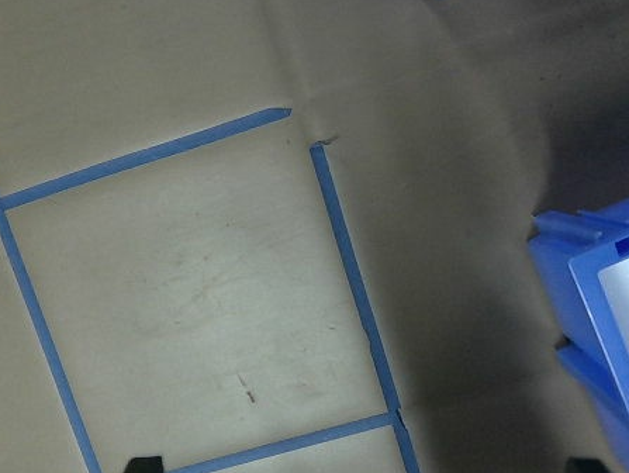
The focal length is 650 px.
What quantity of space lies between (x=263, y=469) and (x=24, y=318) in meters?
0.212

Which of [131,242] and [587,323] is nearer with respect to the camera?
[587,323]

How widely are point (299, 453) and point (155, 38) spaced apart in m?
0.316

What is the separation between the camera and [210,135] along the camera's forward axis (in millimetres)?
458

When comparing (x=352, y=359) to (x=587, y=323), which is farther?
(x=352, y=359)

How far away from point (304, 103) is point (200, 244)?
12.4 cm

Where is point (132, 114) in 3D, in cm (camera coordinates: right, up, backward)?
(-12.8, 8.6, -45.9)

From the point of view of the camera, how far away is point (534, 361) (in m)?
0.461

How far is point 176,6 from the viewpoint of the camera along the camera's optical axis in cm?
44.9

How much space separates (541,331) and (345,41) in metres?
0.242

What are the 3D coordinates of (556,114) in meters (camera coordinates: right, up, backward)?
(0.161, 0.081, -0.442)

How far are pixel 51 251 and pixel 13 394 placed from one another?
11.7 cm

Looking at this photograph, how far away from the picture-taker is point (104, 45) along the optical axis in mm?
455

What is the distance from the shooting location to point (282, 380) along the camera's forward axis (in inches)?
18.67

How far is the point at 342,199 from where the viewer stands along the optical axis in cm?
45.7

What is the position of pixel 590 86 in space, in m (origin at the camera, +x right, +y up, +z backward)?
(0.182, 0.099, -0.439)

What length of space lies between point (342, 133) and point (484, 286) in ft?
0.478

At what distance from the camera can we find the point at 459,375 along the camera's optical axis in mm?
465

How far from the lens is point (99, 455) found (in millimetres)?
490

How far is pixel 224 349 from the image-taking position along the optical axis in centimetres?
47.4

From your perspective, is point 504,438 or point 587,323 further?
point 504,438
